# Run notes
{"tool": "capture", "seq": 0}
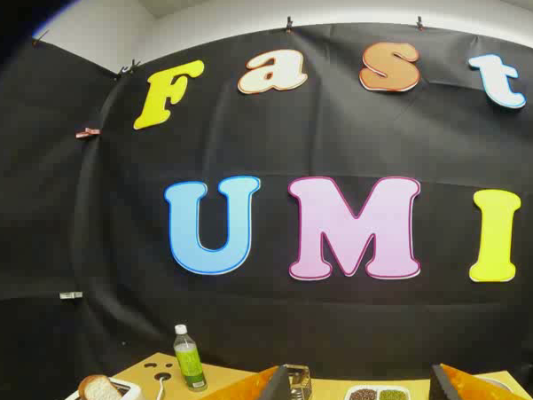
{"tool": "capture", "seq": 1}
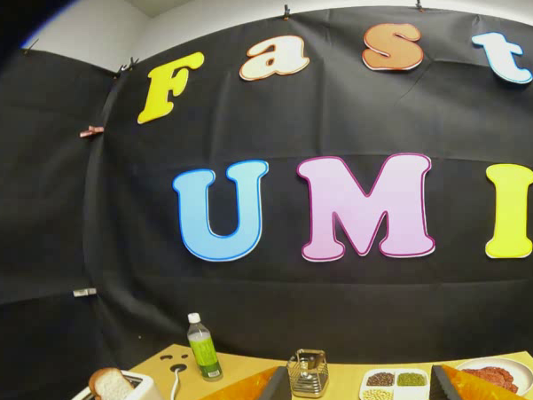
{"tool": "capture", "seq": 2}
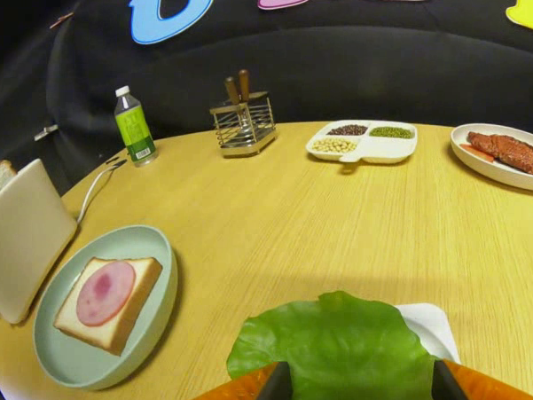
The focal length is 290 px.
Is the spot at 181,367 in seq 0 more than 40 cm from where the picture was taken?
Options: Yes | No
Yes
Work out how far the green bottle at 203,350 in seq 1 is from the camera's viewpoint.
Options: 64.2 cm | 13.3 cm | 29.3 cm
64.2 cm
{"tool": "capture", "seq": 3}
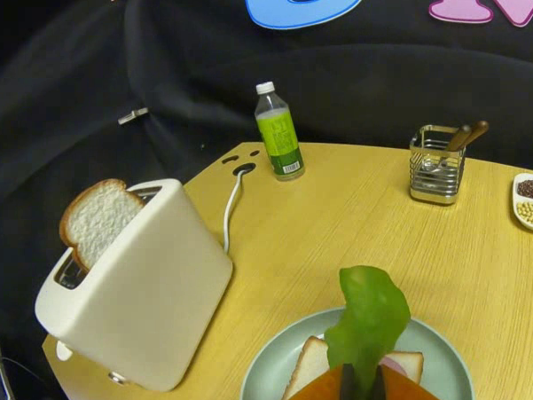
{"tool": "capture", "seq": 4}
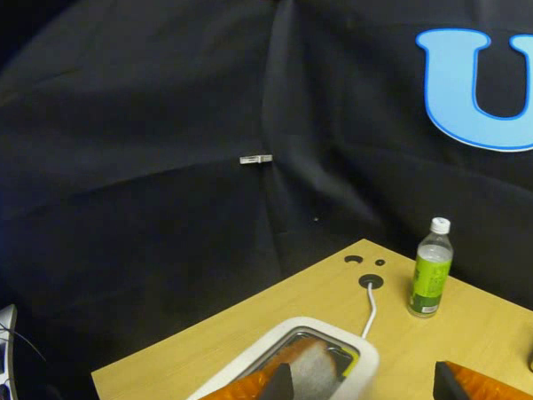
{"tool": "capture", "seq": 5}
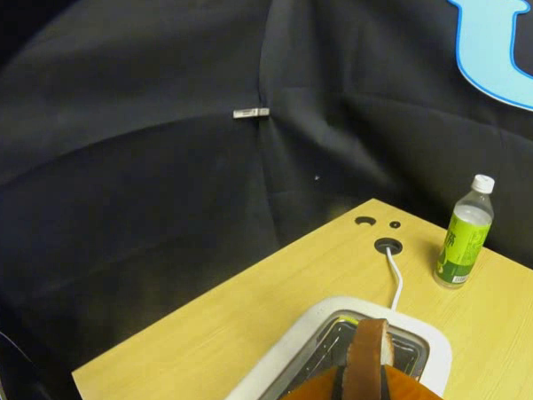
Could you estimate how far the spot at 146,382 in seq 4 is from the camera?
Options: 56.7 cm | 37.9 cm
37.9 cm
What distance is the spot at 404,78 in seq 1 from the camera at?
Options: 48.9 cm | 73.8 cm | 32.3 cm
73.8 cm
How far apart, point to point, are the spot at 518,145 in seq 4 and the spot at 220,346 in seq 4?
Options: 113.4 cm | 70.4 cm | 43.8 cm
70.4 cm
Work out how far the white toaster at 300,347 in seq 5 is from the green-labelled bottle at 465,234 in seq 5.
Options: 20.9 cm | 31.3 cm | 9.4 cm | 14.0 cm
31.3 cm
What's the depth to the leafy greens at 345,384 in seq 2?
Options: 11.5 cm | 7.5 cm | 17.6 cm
11.5 cm
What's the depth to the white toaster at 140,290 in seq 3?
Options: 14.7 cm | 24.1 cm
24.1 cm
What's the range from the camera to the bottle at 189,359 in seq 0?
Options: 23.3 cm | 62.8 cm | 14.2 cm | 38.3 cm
62.8 cm
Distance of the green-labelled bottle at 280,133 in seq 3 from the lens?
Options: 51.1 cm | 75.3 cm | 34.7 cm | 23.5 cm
51.1 cm
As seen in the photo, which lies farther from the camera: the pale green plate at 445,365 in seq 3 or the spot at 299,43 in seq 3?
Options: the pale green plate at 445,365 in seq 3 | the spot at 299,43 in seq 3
the spot at 299,43 in seq 3
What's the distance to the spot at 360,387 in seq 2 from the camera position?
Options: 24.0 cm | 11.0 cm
11.0 cm
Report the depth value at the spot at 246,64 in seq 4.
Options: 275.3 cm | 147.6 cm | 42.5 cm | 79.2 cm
79.2 cm
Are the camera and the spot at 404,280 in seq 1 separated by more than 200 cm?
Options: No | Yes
No
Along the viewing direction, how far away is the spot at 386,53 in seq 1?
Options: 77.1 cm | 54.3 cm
77.1 cm
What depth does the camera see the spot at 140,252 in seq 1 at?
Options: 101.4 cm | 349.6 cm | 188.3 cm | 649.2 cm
101.4 cm
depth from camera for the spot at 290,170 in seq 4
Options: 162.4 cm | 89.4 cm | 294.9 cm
89.4 cm
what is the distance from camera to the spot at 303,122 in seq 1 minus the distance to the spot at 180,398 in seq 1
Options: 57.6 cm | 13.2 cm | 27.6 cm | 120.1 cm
27.6 cm
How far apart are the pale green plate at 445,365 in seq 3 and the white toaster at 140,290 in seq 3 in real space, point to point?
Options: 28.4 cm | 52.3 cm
28.4 cm
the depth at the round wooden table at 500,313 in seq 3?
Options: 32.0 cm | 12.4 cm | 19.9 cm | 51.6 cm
19.9 cm
